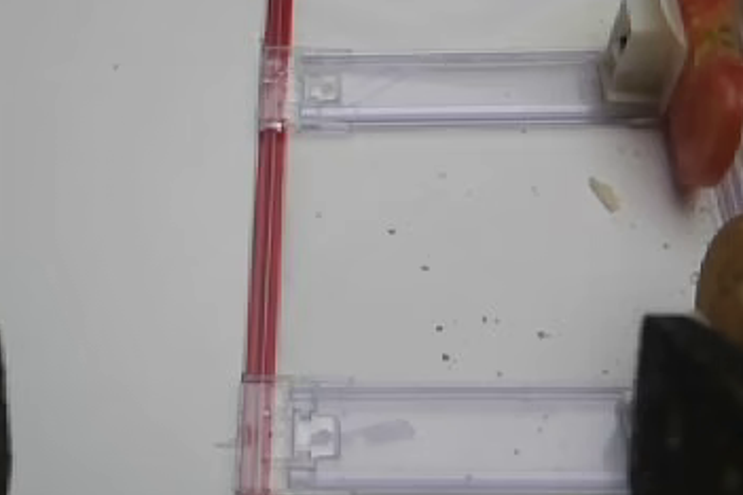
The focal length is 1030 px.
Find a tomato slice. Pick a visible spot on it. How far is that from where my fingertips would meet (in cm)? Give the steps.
Where the fingertips would meet: at (322, 392), depth ≈ 12.1 cm
Tomato slice: at (708, 106), depth ≈ 34.4 cm
Ahead = object depth - fingertip depth = 34.4 - 12.1 = 22.3 cm
Right of the fingertips ≈ 12.9 cm
Down from the fingertips ≈ -4.3 cm
Straight-line distance = √(ahead² + right² + down²) = √(22.3² + 12.9² + (-4.3)²) = 26.1 cm
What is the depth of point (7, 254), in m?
0.374
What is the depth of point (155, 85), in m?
0.413
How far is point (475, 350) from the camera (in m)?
0.345
